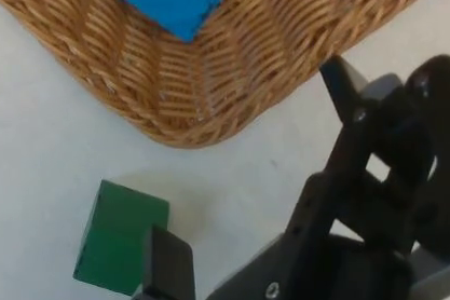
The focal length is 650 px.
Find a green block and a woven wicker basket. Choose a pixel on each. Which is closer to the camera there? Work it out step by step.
Green block: pixel (123, 215), depth ≈ 41.8 cm
Woven wicker basket: pixel (190, 94), depth ≈ 35.1 cm
Compare the depths: 35.1 < 41.8
Closer to the camera: woven wicker basket
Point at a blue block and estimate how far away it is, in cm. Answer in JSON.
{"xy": [178, 2], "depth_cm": 28.9}
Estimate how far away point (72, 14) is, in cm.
31.9
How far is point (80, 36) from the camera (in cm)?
32.0
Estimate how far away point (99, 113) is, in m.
0.41
